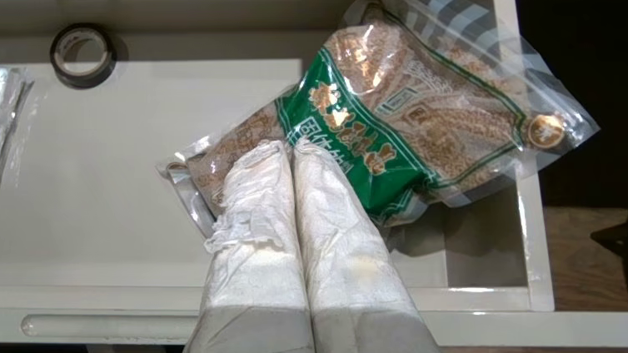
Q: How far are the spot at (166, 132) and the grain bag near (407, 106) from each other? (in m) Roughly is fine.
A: 0.23 metres.
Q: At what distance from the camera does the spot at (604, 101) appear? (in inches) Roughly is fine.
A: 39 inches.
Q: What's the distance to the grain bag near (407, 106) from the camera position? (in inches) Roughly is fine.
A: 16 inches.
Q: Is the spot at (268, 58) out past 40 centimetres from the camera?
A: Yes.
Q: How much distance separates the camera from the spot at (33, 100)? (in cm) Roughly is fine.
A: 50 centimetres.
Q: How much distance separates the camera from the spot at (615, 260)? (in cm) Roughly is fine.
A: 92 centimetres.
